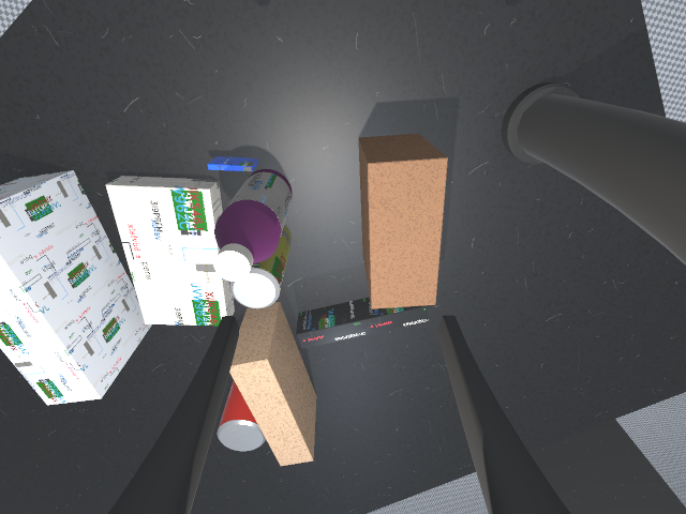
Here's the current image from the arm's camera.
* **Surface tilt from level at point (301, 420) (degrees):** 89 degrees
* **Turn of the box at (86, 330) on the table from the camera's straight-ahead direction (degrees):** 5 degrees
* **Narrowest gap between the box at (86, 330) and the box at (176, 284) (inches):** 0.7 inches
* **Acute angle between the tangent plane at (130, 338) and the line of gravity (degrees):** 0 degrees
